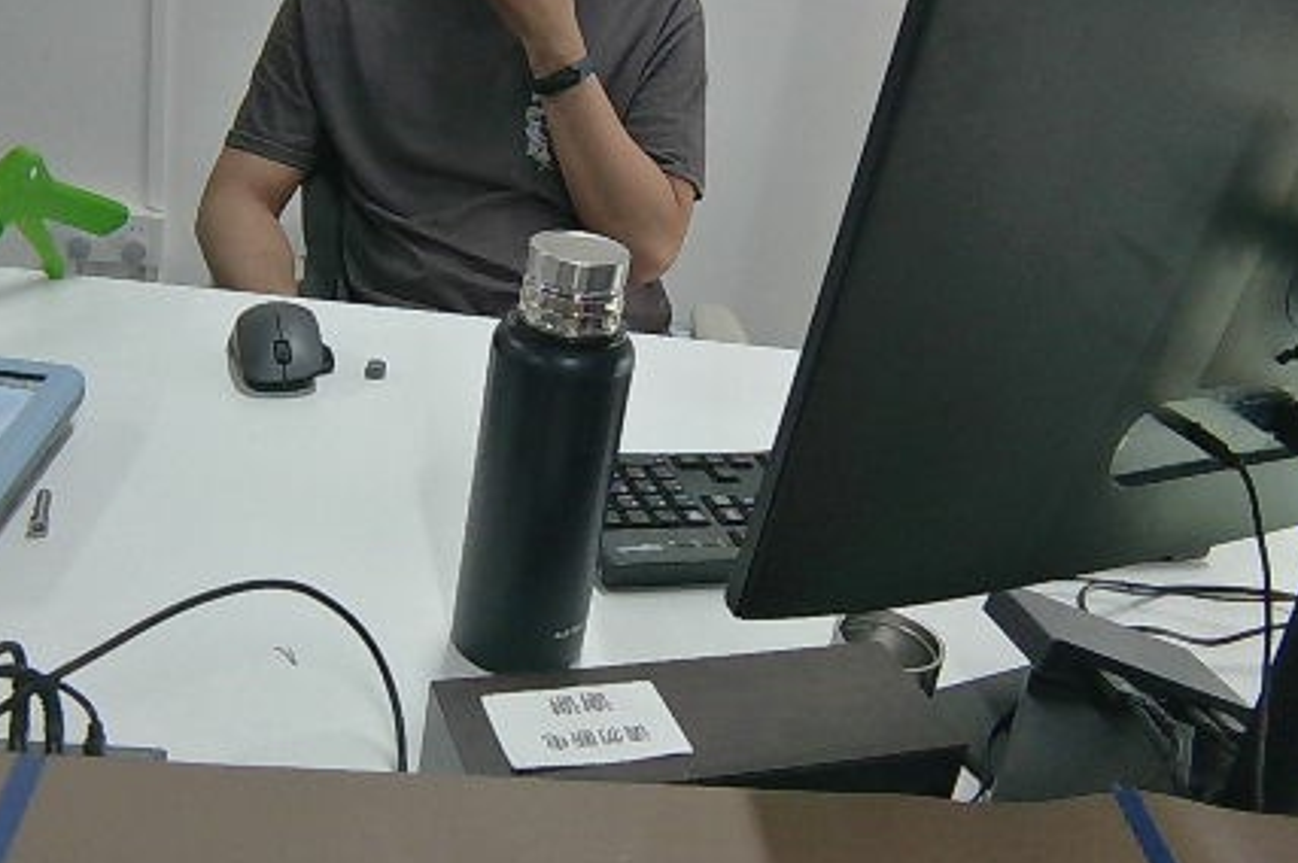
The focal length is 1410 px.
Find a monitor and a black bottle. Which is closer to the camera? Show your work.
Monitor: pixel (1205, 74), depth ≈ 51.6 cm
Black bottle: pixel (563, 357), depth ≈ 65.7 cm
Compare the depths: 51.6 < 65.7
Closer: monitor
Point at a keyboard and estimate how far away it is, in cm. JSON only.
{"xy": [679, 505], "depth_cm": 88.2}
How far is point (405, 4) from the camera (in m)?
1.456
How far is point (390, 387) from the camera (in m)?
1.014
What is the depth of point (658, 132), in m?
1.471
